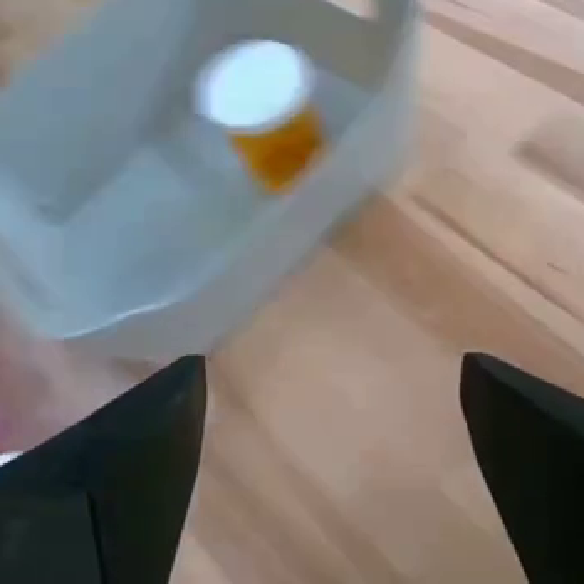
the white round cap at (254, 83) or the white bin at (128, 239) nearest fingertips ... The white round cap
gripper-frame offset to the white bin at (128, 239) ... 99 mm left, 25 mm down, 188 mm forward
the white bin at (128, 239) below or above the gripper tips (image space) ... Above
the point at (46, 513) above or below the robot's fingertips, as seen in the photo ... Below
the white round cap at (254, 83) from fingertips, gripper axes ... 26 mm left, 55 mm up, 147 mm forward
